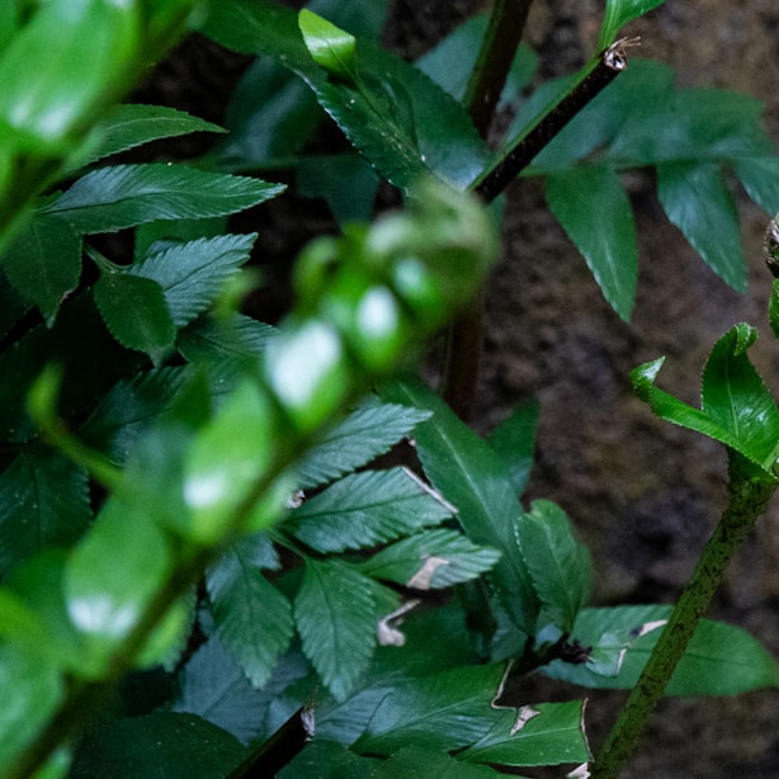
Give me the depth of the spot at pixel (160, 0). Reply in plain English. The estimated depth of the spot at pixel (160, 0) from the camera is 33.9cm.
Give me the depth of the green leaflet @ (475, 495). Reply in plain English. The estimated depth of the green leaflet @ (475, 495) from the camera is 54.6cm.
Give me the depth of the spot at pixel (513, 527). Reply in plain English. The estimated depth of the spot at pixel (513, 527) from the camera is 54.8cm.
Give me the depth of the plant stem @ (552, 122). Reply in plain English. The estimated depth of the plant stem @ (552, 122) from the camera is 52.3cm.
